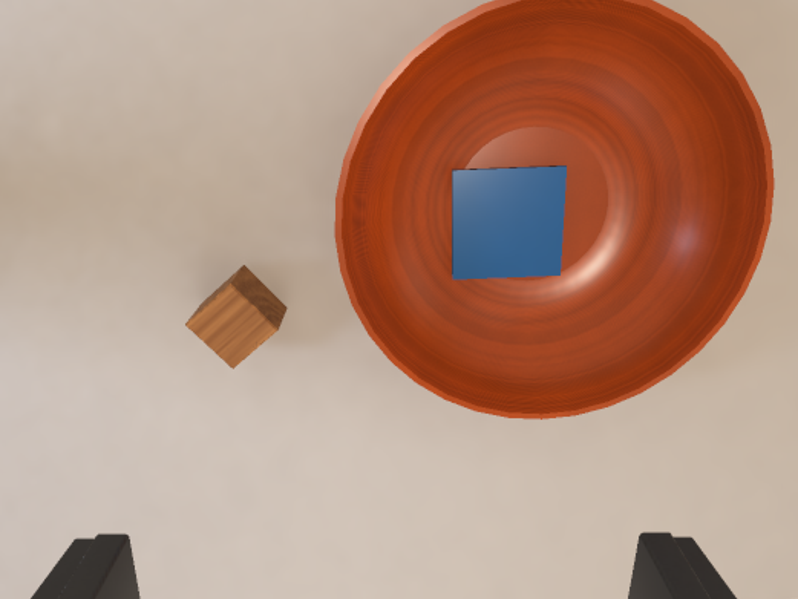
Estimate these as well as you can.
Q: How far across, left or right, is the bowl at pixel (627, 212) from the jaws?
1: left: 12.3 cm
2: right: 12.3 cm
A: 2
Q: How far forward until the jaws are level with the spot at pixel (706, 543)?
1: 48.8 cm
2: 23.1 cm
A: 2
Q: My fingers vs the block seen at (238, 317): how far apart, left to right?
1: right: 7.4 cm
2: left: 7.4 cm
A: 2
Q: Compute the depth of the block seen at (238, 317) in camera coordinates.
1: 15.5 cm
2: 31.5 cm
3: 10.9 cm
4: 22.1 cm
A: 2
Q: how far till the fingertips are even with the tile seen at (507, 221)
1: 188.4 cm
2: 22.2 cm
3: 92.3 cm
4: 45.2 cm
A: 2
